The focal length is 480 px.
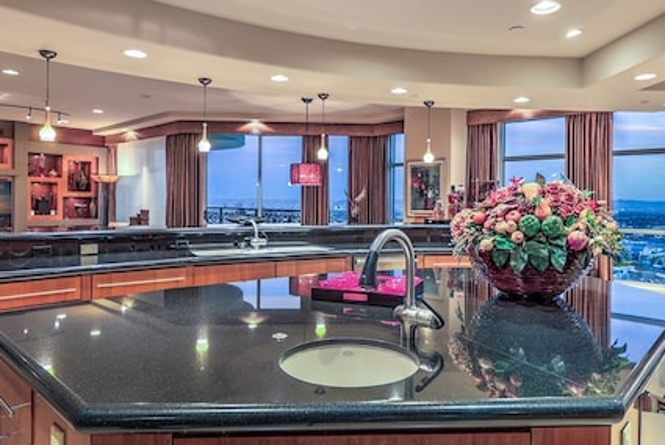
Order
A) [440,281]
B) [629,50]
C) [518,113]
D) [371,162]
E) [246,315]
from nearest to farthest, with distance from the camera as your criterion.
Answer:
1. [246,315]
2. [440,281]
3. [629,50]
4. [518,113]
5. [371,162]

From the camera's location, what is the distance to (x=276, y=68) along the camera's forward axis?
3.70 metres

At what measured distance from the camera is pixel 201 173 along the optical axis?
868 cm

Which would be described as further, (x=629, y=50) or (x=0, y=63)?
(x=0, y=63)

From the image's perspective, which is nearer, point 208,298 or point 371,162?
point 208,298

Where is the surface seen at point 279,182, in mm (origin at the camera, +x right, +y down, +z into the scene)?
(-955, -738, 8758)

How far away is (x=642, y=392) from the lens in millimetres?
1198

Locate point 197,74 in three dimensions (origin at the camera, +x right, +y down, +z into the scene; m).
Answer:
(-1.10, -1.22, 3.96)

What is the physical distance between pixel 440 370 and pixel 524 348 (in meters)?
0.35

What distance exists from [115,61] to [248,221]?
197 cm

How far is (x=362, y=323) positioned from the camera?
169cm

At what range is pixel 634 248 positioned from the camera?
6.38 meters

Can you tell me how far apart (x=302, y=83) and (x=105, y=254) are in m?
2.17

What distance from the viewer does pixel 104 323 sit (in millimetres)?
1652

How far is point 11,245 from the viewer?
11.6 feet

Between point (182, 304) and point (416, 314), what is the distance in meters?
0.96

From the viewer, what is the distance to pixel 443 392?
104 centimetres

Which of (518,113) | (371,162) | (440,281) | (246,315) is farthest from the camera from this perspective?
(371,162)

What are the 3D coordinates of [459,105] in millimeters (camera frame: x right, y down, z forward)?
(1376, -1268, 5116)

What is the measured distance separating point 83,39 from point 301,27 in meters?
1.47

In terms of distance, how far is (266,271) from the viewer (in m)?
4.17

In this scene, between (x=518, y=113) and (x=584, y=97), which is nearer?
(x=584, y=97)

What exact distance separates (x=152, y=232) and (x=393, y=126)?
4.78m
